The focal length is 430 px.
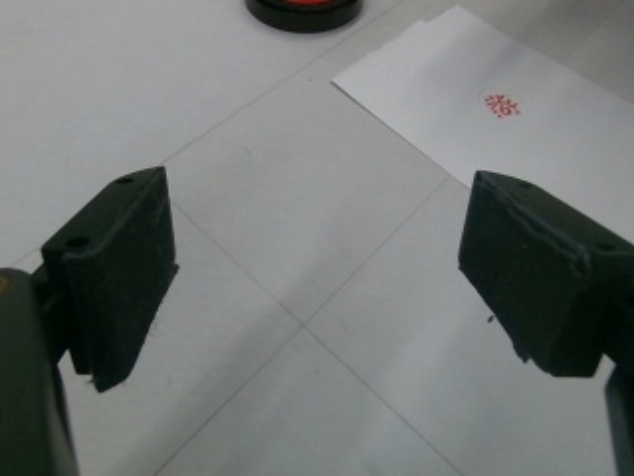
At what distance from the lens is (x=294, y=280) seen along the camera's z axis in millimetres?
159

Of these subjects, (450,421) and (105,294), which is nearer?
(105,294)

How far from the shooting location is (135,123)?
0.19 meters

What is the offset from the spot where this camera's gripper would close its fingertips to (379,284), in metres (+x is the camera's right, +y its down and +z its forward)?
(0.025, 0.022, 0.053)

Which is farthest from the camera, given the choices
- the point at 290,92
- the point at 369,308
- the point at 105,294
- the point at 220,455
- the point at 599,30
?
the point at 599,30

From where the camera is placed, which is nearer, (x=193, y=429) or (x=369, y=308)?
(x=193, y=429)

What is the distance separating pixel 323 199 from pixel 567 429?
4.51 inches

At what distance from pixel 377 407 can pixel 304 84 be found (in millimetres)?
151

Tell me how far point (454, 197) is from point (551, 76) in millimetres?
102

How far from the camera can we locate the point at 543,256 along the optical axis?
3.15 inches

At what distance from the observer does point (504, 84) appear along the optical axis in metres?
0.22

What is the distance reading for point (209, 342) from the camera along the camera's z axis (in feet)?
0.47

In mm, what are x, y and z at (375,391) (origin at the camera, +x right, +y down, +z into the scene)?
(19, 50, 141)

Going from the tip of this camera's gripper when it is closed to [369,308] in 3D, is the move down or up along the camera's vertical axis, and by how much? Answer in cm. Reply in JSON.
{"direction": "down", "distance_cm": 3.0}

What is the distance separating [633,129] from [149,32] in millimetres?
246

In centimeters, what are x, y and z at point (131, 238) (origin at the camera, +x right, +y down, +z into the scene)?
(-3.7, 0.0, 8.3)

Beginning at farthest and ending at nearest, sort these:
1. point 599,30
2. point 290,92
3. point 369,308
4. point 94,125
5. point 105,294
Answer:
point 599,30
point 290,92
point 94,125
point 369,308
point 105,294

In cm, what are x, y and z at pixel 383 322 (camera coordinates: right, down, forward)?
(2.3, 3.0, 15.3)

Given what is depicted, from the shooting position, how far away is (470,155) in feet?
0.64

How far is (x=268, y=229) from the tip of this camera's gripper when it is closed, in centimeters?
6.3

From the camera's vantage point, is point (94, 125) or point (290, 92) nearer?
point (94, 125)

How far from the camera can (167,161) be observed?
7.12 inches

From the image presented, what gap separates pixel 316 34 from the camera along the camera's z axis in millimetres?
232

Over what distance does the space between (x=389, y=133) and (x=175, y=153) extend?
9.7cm

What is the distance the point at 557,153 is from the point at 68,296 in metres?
0.20

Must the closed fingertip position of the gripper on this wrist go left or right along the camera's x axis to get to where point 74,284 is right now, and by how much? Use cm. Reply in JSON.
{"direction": "left", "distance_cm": 3.9}

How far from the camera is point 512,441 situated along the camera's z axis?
0.450 feet
